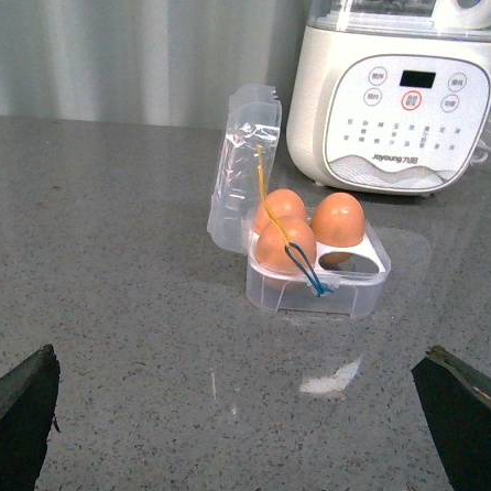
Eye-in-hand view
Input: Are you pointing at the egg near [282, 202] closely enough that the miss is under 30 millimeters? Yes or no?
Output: no
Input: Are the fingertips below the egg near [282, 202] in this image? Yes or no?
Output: Yes.
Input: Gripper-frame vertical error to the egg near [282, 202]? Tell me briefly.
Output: It's 51 millimeters down in the gripper's frame.
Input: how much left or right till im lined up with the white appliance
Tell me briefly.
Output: Roughly 182 millimeters to the right.
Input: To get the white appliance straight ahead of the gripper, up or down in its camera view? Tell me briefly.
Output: Up, in the camera frame.
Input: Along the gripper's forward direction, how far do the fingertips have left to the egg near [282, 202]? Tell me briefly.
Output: 232 millimeters in the pointing direction.
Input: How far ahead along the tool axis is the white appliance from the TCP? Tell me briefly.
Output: About 373 millimeters, forward only.
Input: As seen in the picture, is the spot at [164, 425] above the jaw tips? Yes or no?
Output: No.
